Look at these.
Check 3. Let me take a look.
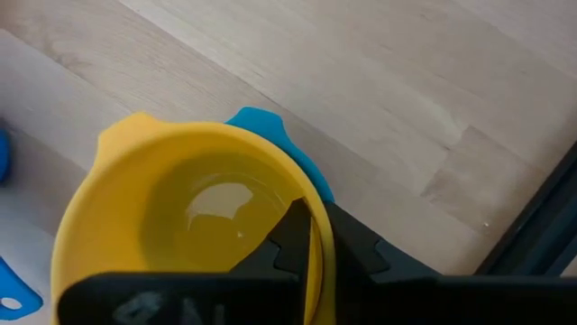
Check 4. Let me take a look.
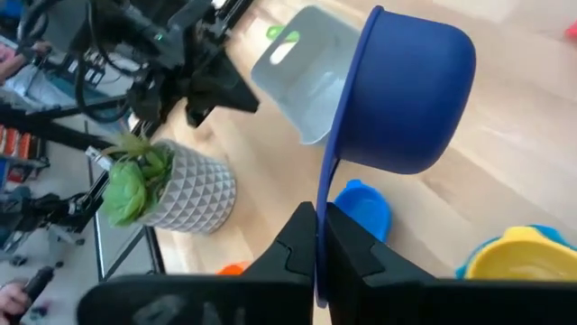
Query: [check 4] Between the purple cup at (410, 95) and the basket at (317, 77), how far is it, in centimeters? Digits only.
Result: 38.7
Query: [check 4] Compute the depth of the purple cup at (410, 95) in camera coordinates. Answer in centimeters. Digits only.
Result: 9.0
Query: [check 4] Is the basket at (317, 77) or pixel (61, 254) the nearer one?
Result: basket at (317, 77)
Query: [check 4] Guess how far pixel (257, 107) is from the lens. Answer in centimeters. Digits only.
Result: 34.7
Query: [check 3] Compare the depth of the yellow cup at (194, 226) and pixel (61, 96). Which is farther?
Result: pixel (61, 96)
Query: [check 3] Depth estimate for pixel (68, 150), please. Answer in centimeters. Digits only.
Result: 17.3
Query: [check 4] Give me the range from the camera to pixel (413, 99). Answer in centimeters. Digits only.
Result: 9.0
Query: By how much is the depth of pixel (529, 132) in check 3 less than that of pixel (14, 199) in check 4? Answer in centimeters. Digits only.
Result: 52.5
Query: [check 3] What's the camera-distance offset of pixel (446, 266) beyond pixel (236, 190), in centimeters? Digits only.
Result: 4.3
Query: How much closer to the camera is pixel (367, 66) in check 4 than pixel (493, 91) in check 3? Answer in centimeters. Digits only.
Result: 6.7
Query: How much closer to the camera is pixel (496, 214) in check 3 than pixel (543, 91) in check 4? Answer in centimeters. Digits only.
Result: 10.5
